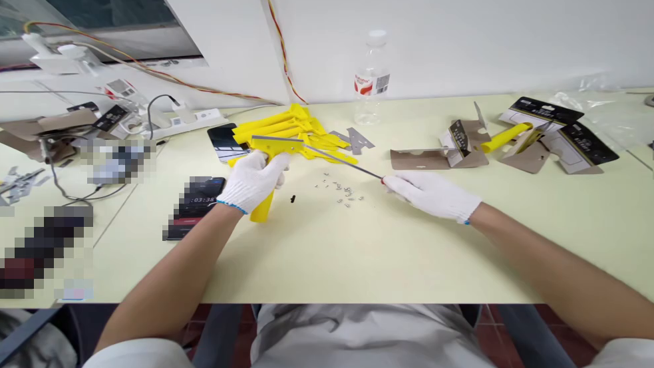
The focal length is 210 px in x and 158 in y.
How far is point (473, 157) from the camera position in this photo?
417 millimetres

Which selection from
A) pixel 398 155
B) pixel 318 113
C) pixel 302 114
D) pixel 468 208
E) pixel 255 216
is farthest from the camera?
pixel 318 113

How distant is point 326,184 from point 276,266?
0.672ft

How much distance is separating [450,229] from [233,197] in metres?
0.338

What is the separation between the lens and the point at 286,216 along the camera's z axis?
38.3 centimetres

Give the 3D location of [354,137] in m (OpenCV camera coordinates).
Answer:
(0.064, -0.147, 0.501)

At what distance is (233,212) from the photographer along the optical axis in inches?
11.42

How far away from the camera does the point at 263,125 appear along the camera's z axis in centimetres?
50.0

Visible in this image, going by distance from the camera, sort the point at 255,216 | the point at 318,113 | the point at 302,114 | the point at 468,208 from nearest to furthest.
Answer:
1. the point at 468,208
2. the point at 255,216
3. the point at 302,114
4. the point at 318,113

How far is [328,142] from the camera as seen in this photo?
0.487 m

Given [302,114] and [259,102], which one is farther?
[259,102]

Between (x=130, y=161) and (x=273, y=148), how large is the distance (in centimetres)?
40.3

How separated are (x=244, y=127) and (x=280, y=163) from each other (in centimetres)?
24.9

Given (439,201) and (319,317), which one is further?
(319,317)

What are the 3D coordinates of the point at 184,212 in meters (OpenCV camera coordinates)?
(-0.269, 0.069, 0.397)

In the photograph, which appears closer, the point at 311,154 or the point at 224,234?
the point at 224,234

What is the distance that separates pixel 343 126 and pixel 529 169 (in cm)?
40.8

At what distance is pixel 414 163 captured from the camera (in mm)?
441

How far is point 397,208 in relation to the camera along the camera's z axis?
37.7cm

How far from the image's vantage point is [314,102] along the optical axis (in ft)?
1.909

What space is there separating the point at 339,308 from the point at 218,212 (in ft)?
0.976

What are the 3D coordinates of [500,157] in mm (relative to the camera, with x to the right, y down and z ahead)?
(358, -74, 438)

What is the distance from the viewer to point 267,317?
455 millimetres
